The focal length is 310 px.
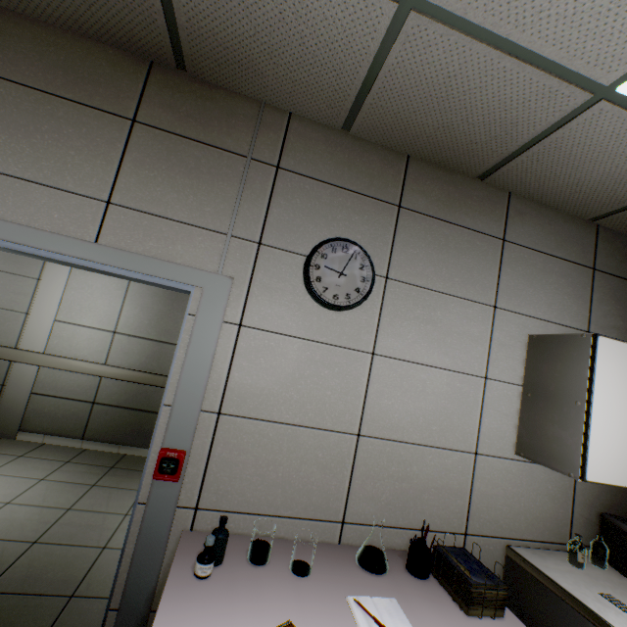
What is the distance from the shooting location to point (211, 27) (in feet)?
4.97

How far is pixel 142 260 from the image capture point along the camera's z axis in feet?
5.46

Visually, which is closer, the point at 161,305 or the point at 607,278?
the point at 607,278

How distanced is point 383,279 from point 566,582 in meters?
1.92

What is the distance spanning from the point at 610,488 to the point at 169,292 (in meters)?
5.17

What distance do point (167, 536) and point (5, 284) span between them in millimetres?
4601

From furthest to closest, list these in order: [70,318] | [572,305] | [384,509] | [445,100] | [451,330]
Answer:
1. [70,318]
2. [572,305]
3. [451,330]
4. [384,509]
5. [445,100]

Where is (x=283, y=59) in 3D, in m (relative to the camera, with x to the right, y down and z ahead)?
(-0.15, -1.29, 1.60)

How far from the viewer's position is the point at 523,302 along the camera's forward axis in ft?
7.22

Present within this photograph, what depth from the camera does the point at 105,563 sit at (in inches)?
93.9

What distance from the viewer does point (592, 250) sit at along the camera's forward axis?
2.38 m

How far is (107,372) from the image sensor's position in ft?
14.4

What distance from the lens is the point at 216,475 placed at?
5.47 feet

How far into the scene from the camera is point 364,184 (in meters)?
2.01

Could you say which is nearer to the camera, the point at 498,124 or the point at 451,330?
the point at 498,124

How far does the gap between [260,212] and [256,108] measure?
646 mm

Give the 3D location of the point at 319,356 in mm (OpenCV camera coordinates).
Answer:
(38, 251, 1849)

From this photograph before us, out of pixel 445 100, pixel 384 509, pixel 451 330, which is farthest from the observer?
pixel 451 330

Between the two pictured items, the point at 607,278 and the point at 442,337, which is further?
the point at 607,278

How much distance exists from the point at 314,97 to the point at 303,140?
234mm

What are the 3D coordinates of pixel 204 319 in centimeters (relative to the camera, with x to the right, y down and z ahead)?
(-59, 3, 171)

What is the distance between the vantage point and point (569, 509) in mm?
2137

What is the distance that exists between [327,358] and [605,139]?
190 centimetres
